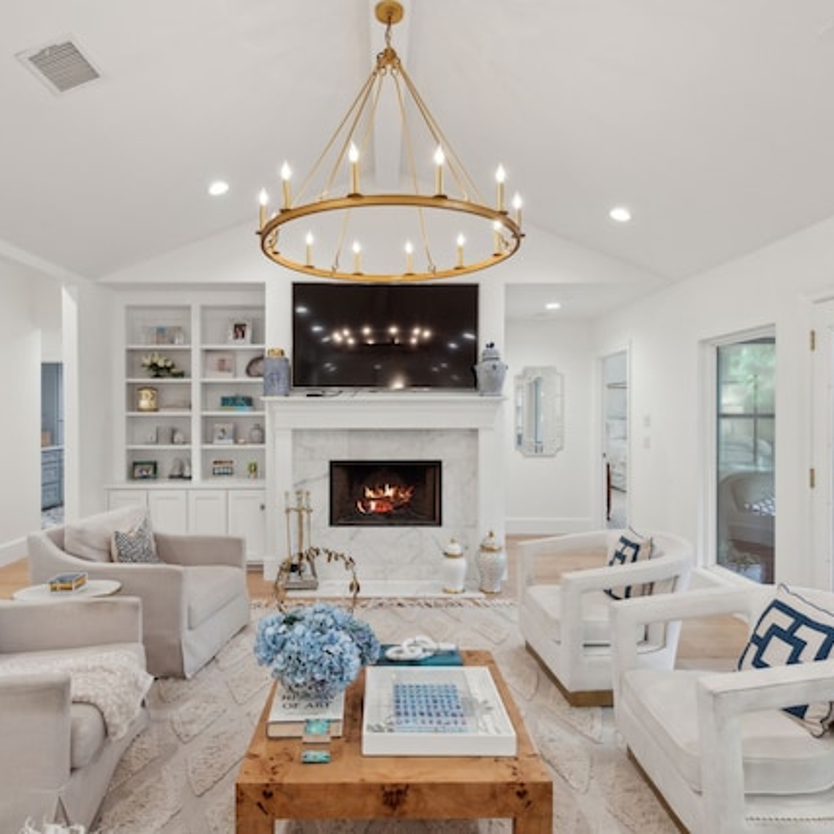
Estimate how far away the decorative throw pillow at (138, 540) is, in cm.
357.2
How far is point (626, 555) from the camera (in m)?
3.282
